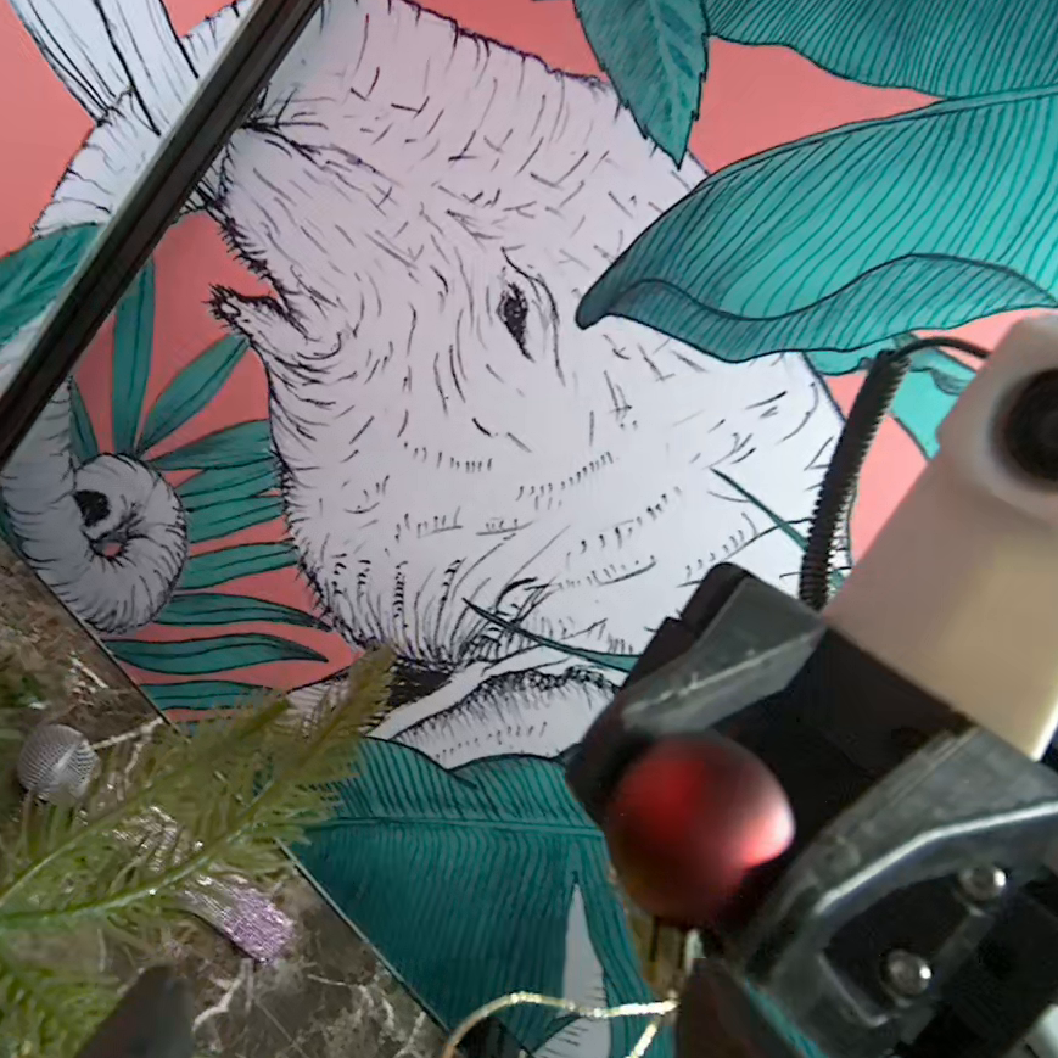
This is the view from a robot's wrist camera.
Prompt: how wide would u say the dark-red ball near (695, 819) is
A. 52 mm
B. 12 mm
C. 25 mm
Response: C. 25 mm

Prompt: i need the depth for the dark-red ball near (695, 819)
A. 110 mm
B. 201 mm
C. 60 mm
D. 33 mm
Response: A. 110 mm

